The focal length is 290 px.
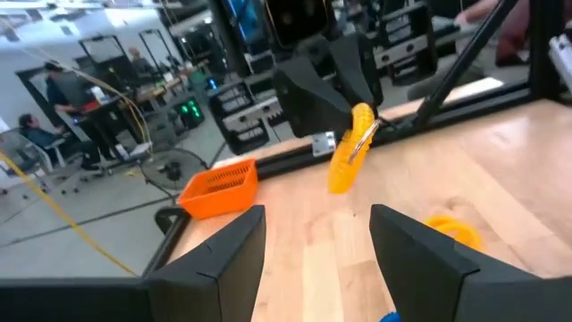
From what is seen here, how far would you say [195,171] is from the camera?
252.9 centimetres

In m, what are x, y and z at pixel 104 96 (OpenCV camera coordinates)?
(-2.560, -0.943, 3.990)

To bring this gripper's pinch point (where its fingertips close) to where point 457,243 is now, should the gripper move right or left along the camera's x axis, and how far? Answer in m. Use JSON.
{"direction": "right", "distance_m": 0.032}

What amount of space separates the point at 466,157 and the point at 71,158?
5.00m

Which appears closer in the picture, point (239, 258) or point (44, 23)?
point (239, 258)

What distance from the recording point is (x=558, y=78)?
19.73 inches

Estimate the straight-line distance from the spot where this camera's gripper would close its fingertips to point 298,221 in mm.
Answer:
372

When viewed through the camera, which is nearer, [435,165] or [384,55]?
[384,55]

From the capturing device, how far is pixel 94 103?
397.6 cm

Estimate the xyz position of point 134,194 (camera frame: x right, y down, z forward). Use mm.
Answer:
(-1765, 350, 3305)

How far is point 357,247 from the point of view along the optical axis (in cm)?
38.4

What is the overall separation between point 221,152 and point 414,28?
10.829 feet

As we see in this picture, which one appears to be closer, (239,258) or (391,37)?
(239,258)

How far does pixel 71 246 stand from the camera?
2699mm

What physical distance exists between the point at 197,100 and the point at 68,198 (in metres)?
2.42

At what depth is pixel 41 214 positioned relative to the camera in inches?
152.15

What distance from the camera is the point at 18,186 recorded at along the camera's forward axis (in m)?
4.70

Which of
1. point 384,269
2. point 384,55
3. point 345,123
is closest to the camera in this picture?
point 384,269

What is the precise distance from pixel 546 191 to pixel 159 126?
481.8 cm

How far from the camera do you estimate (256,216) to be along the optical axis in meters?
0.09

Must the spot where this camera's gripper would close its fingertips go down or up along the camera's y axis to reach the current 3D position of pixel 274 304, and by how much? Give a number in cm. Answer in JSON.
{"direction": "down", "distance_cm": 15.3}

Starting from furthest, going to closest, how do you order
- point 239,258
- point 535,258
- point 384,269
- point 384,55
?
point 535,258
point 384,55
point 384,269
point 239,258

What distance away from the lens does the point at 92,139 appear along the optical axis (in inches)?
157.48

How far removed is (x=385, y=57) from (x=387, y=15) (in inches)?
1.18

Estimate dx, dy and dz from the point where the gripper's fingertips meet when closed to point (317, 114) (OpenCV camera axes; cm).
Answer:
(0.9, -5.2, 8.4)

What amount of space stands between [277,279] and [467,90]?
24.00 inches

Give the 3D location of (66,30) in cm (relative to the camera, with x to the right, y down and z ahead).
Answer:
(-313.2, -188.0, 404.5)
